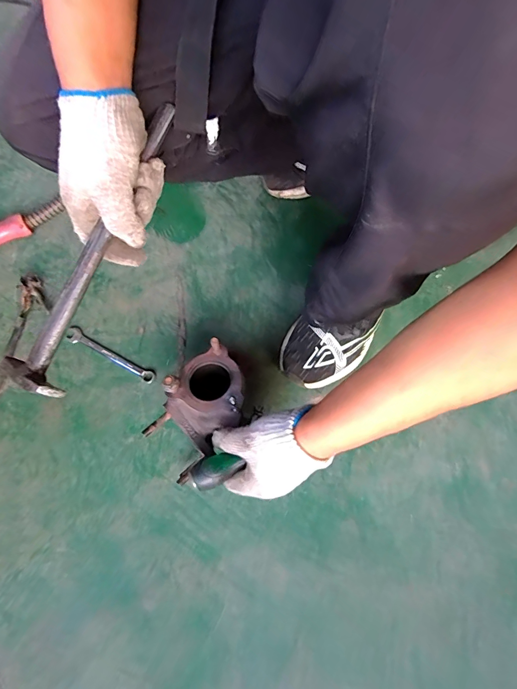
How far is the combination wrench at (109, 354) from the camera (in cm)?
58.8
